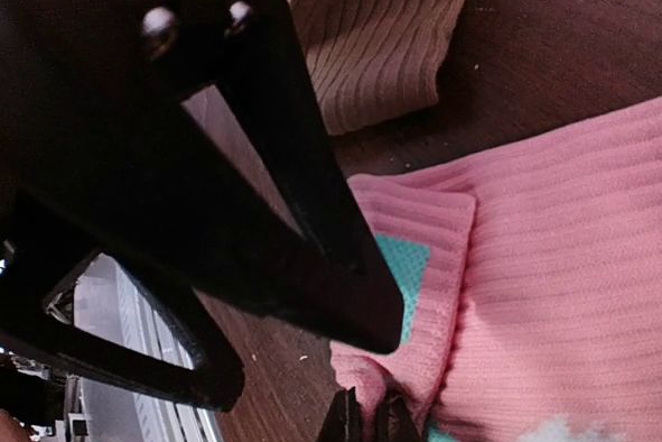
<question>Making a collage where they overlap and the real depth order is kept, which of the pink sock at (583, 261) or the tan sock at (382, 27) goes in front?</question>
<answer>the pink sock</answer>
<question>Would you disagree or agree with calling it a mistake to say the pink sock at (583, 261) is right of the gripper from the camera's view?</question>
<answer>disagree</answer>
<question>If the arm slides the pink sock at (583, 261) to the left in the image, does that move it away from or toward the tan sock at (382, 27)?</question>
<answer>toward</answer>
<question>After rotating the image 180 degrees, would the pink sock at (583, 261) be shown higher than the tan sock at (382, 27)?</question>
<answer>yes</answer>
